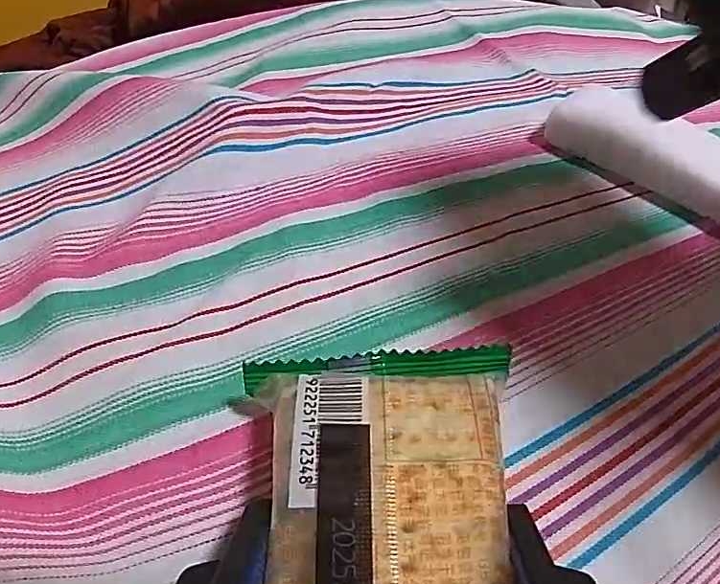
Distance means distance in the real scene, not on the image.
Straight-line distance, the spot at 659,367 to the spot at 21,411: 18.1 centimeters.
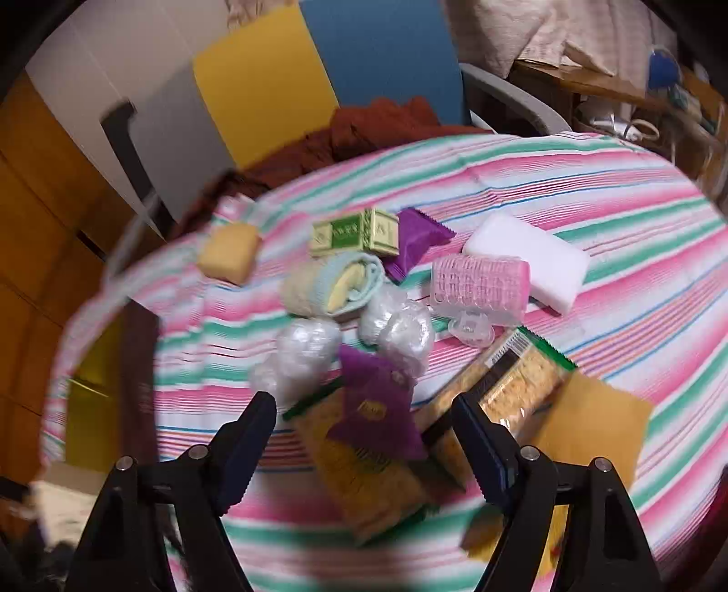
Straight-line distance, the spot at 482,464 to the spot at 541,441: 8.0 centimeters.
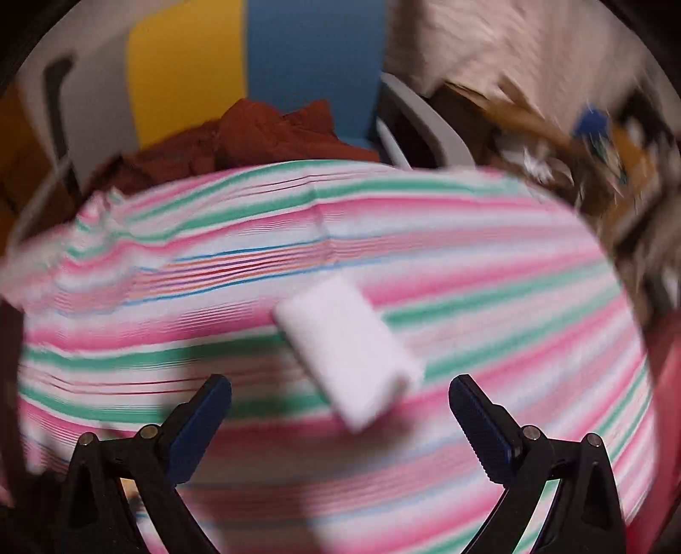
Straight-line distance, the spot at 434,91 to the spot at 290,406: 84.5 centimeters.
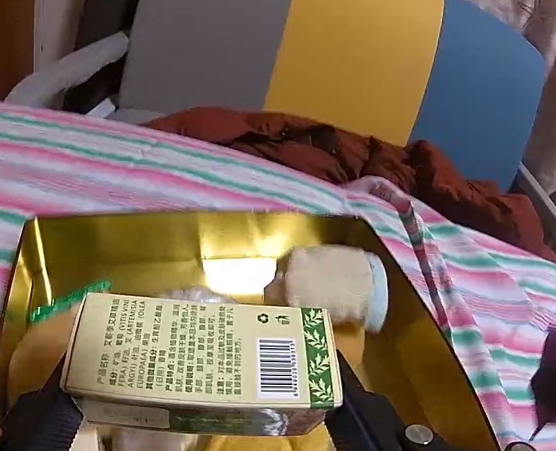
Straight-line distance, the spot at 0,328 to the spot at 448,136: 104.6 centimeters.
